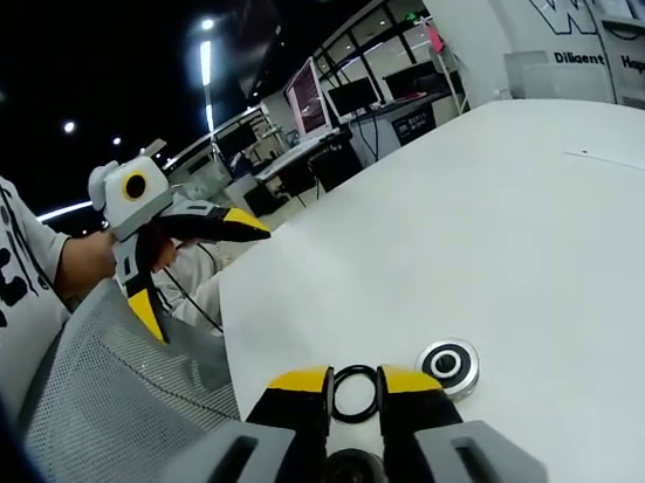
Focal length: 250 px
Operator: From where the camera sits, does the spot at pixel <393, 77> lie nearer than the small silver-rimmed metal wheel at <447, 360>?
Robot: Nope
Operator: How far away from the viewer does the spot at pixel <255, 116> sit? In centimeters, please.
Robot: 450.9 centimeters
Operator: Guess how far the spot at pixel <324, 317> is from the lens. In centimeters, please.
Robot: 24.6 centimeters
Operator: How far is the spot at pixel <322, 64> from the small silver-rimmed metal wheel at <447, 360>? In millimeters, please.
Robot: 5195 millimeters
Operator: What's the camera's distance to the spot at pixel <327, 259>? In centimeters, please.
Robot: 34.0 centimeters
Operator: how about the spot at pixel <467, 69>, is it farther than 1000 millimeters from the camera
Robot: Yep
